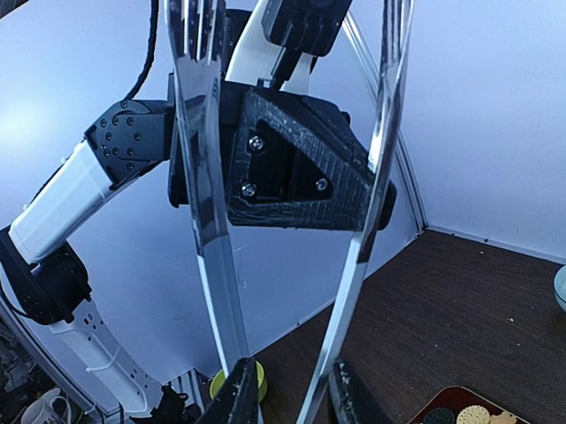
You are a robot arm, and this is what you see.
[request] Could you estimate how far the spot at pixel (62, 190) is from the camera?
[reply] 8.9in
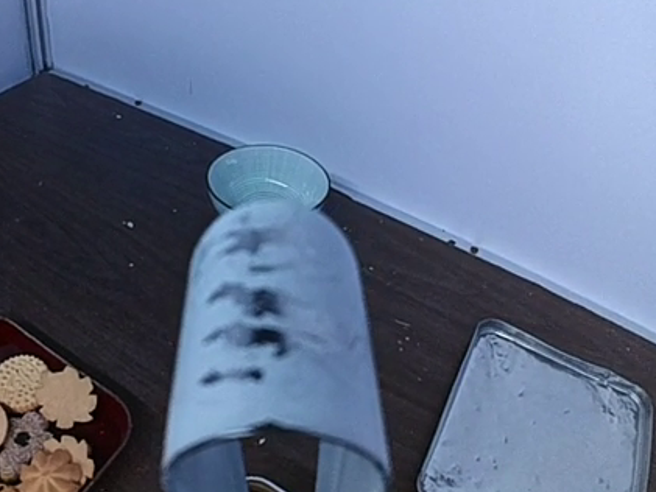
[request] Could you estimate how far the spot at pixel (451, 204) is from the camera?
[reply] 21.9in
